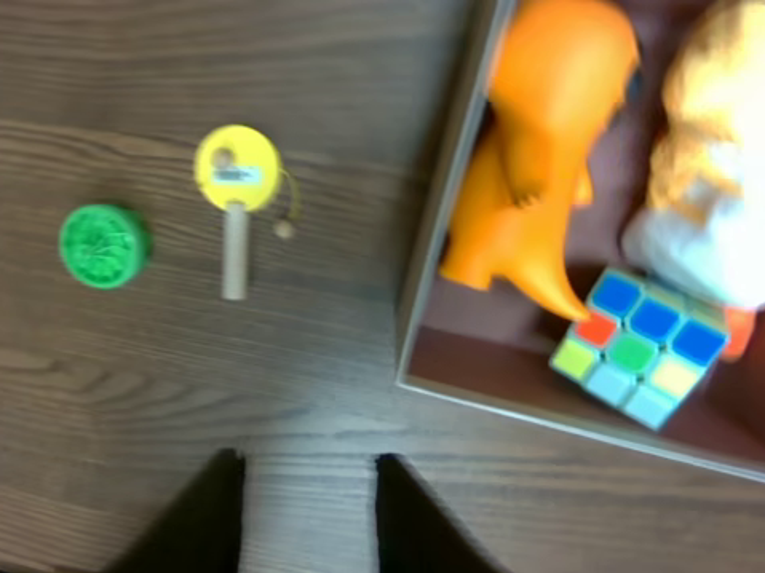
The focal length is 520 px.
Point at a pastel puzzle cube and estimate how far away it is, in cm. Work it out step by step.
Location: (638, 353)
Endpoints: (607, 402), (675, 290)
Size in the image = sqrt((675 - 607)**2 + (402 - 290)**2) = 131 px
Real size ~ 6.2 cm
Depth = focal length * real size / size in the image = 520 * 6.2 / 131 = 24.6 cm
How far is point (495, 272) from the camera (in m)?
0.250
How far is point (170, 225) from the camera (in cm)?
32.8
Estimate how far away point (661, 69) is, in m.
0.262
